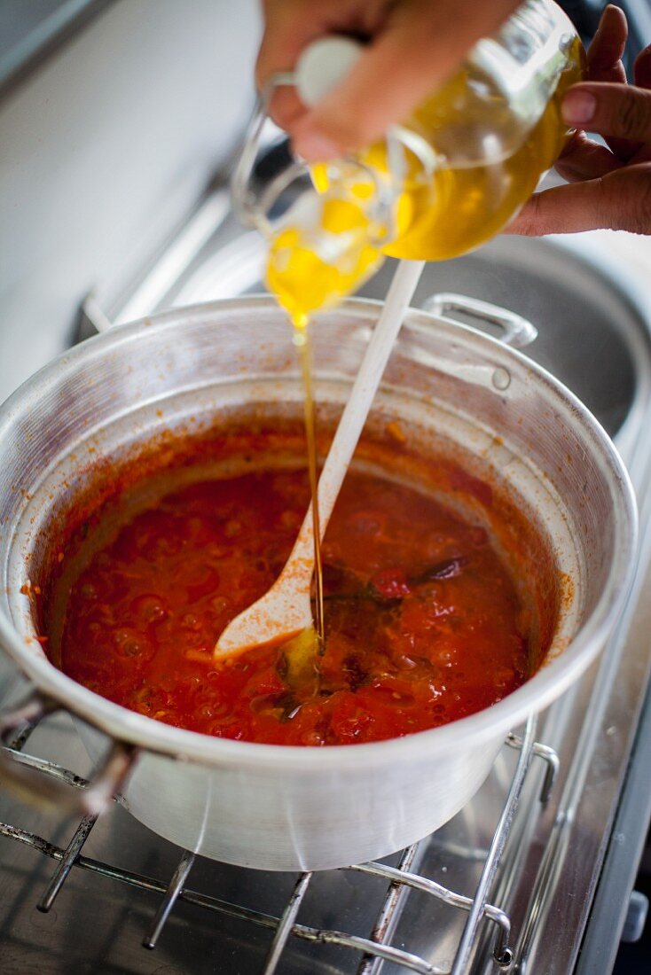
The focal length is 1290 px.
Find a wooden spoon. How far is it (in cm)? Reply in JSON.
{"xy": [300, 565], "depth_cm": 65.0}
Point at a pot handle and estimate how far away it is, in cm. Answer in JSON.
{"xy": [484, 315], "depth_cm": 74.0}
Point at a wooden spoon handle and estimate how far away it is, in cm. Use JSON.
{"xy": [359, 403], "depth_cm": 63.5}
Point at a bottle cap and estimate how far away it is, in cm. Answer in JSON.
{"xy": [324, 66], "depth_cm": 48.5}
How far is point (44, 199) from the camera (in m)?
0.69
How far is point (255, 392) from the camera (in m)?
0.72
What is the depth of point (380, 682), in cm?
63.4
